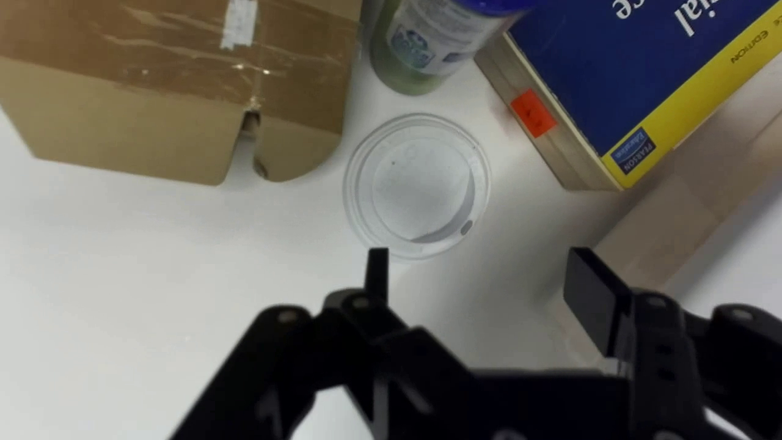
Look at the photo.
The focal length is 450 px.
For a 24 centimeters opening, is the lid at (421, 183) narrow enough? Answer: Yes
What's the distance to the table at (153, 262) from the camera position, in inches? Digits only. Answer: 10.1
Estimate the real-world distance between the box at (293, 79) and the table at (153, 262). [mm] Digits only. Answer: 137
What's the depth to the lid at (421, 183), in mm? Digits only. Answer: 279
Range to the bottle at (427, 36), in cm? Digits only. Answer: 19.0
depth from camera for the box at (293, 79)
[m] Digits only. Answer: 0.208
